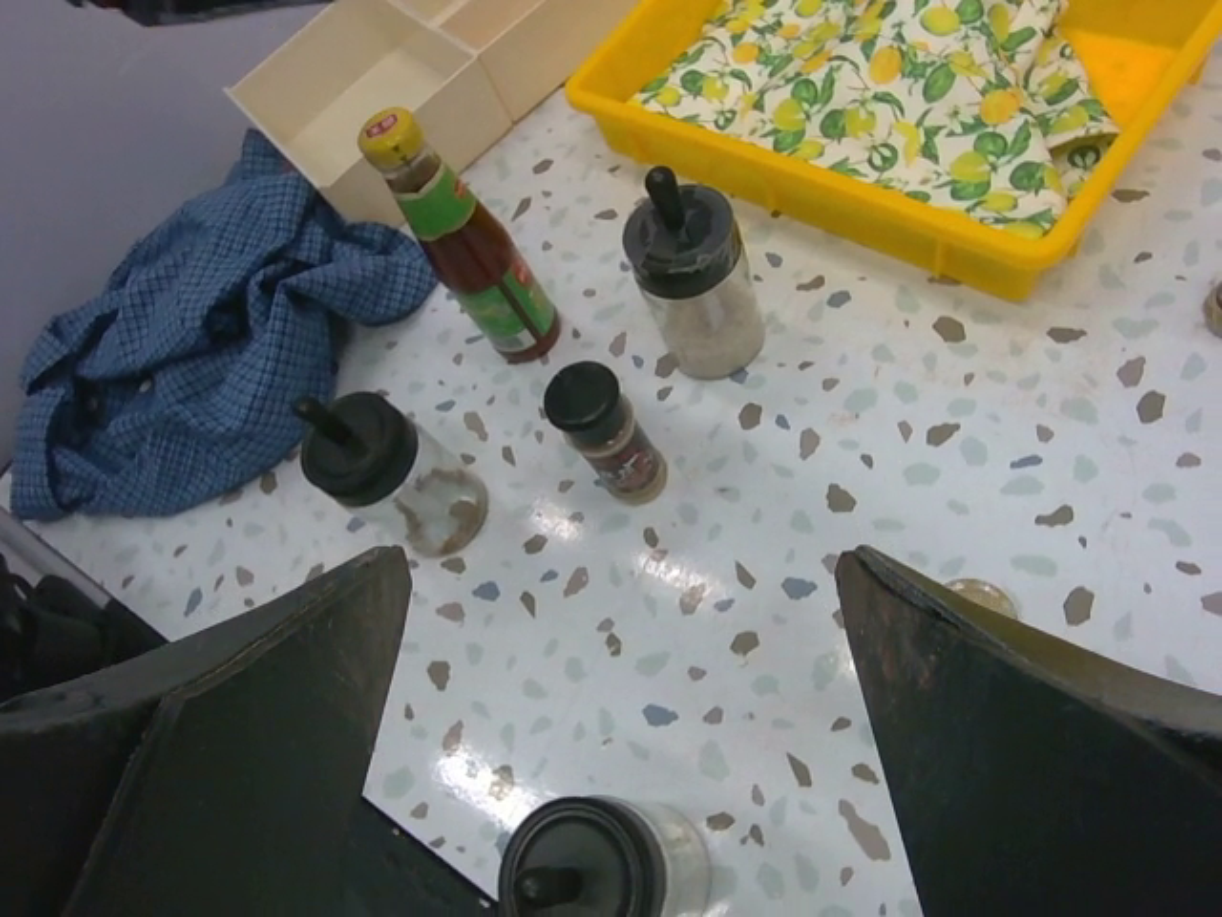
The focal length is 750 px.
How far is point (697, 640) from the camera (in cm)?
41.8
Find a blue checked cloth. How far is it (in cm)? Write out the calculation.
Position in the image: (163, 386)
Edge pixels: (32, 518), (343, 222)
Apparent size = sqrt((343 - 32)**2 + (518 - 222)**2) = 429 px
True size ~ 35.0 cm
Distance = focal length * true size / apparent size = 750 * 35.0 / 429 = 61.2 cm
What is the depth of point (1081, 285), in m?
0.438
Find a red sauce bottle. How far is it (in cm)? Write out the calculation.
Position in the image: (464, 239)
Edge pixels: (428, 255), (490, 214)
Apparent size = sqrt((490 - 428)**2 + (255 - 214)**2) = 74 px
True size ~ 4.4 cm
Distance = focal length * true size / apparent size = 750 * 4.4 / 74 = 44.6 cm
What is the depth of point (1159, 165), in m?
0.455
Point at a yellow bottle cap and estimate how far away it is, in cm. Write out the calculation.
Position in the image: (392, 138)
Edge pixels: (362, 152), (416, 125)
Apparent size = sqrt((416 - 362)**2 + (152 - 125)**2) = 60 px
True size ~ 3.2 cm
Distance = focal length * true size / apparent size = 750 * 3.2 / 60 = 40.0 cm
